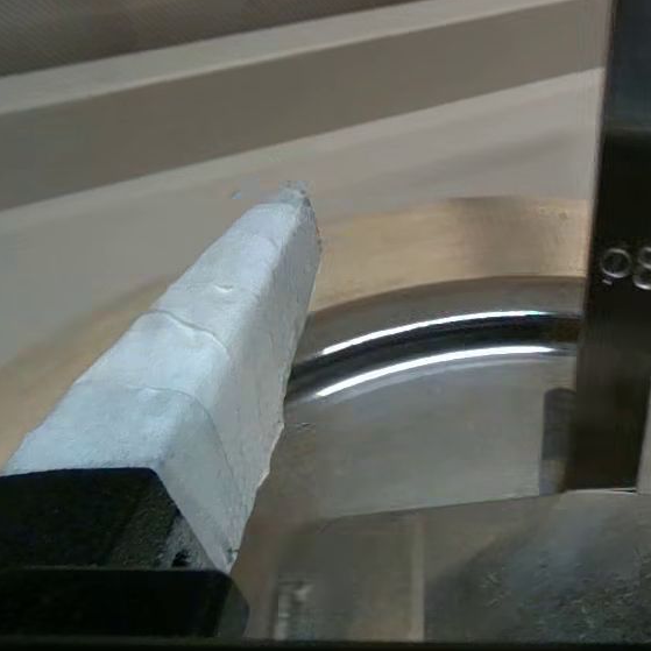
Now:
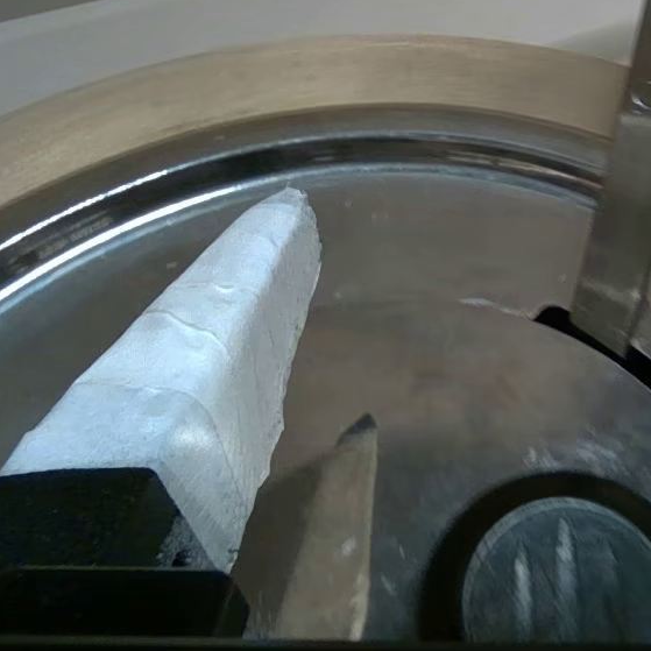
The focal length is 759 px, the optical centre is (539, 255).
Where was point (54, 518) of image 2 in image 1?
on the gripper
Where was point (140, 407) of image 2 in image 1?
on the gripper
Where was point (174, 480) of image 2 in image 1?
on the gripper
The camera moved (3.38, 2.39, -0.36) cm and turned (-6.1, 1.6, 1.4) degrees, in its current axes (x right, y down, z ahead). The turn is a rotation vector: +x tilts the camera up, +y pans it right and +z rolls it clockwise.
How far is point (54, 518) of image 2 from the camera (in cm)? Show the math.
Same point in image 1: it moves with the camera, so can't triangulate
Depth ≈ 6.8 cm
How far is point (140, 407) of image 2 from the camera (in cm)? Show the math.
Same point in image 1: it moves with the camera, so can't triangulate
Depth ≈ 8.0 cm
